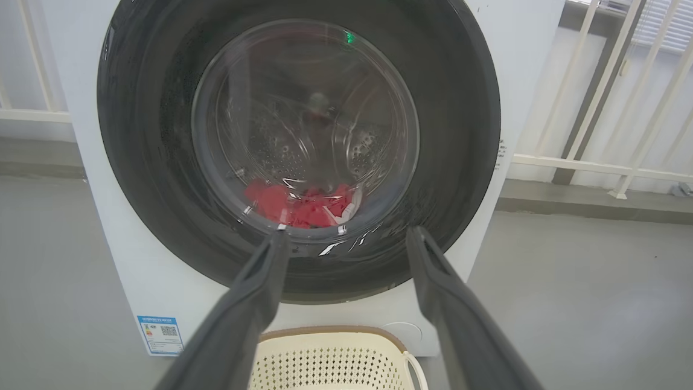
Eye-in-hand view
1. From this vantage point, how far off is the surface at <64, 291>? Roughly is fine. Answer in a sentence.
Relative to the camera, the surface at <64, 291> sits at a depth of 739 mm.
2. I need the actual distance from the surface at <213, 252> to the surface at <377, 15>, not the on-screen one. Roughly is fine. Answer in a sentence.
In the real scene, the surface at <213, 252> and the surface at <377, 15> are separated by 379 mm, point to point.
3. What's the 3D distance the surface at <124, 62> to the surface at <641, 136>? Roughly is fine. Answer in a sentence.
The surface at <641, 136> lies at a distance from the surface at <124, 62> of about 2098 mm.
4. how far away is the surface at <641, 136> from the camera in this shot
Roughly is fine. Answer in a sentence.
In this image, the depth of the surface at <641, 136> is roughly 1420 mm.
5. does the surface at <213, 252> sit further than 300 mm away from the lens
Yes
